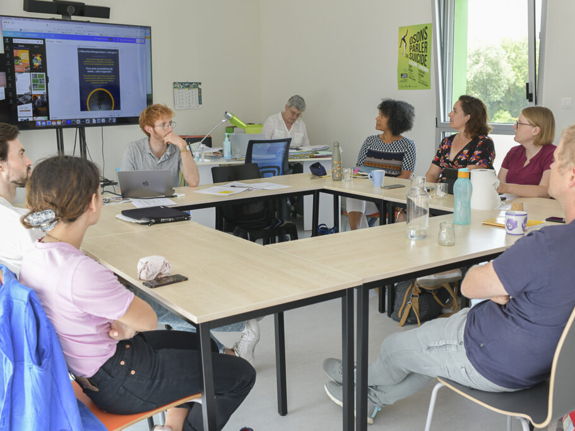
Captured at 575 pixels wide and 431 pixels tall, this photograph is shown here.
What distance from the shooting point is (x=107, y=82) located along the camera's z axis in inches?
228

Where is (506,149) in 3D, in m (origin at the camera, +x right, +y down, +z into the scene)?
(1.92, -0.58, 5.00)

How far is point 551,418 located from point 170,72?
604 cm

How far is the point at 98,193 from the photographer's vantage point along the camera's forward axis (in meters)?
1.61

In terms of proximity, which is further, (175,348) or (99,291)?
(175,348)

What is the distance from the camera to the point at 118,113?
595 cm

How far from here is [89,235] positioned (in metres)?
2.49

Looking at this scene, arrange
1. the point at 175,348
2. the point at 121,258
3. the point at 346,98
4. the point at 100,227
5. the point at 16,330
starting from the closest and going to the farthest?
the point at 16,330 < the point at 175,348 < the point at 121,258 < the point at 100,227 < the point at 346,98

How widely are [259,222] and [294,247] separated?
1874 millimetres

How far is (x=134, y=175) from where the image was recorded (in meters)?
3.29

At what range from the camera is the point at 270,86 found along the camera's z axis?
7.47 m

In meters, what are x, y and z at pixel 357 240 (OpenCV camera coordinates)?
(0.29, 0.10, 2.35)

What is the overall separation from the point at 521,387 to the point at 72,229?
1.36 metres

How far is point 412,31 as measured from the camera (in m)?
5.49

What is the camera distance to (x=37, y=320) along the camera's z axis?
1.38 metres

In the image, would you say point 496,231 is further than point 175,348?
Yes

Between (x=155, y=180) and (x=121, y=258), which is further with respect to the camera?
(x=155, y=180)

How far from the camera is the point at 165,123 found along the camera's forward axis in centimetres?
372

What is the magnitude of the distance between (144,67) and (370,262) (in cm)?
479

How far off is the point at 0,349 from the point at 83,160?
55cm

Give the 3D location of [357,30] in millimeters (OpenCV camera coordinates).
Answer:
(748, -1974, 6074)

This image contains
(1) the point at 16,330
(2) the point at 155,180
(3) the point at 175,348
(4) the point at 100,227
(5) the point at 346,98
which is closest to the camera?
(1) the point at 16,330

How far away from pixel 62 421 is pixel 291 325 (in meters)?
2.00
